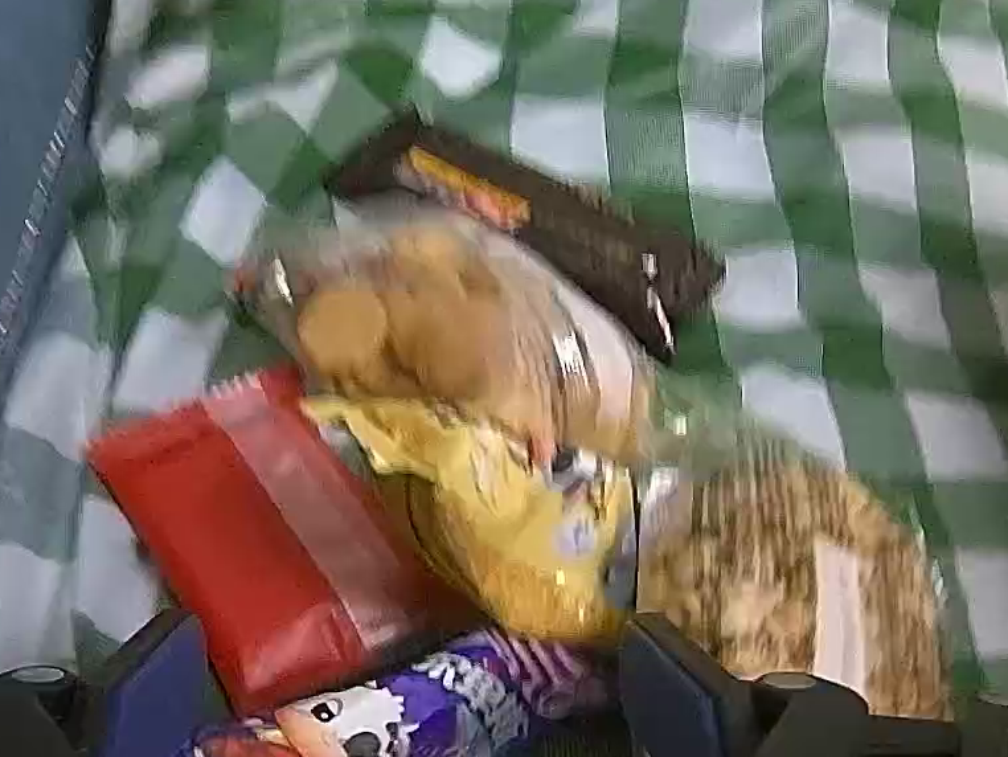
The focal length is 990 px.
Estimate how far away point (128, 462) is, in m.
0.22
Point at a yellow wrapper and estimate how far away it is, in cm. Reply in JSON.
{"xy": [513, 515], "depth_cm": 16.9}
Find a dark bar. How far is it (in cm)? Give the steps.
Pixel: (553, 230)
Endpoints: (362, 142), (703, 314)
Size in the image = sqrt((703 - 362)**2 + (314 - 142)**2) = 382 px
Real size ~ 11.9 cm
Depth = focal length * real size / size in the image = 990 * 11.9 / 382 = 30.8 cm
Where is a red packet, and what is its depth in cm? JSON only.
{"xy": [269, 535], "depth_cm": 20.9}
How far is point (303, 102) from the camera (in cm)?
30.4
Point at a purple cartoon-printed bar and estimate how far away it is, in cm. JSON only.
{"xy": [341, 753], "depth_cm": 14.9}
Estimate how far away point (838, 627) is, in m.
0.17
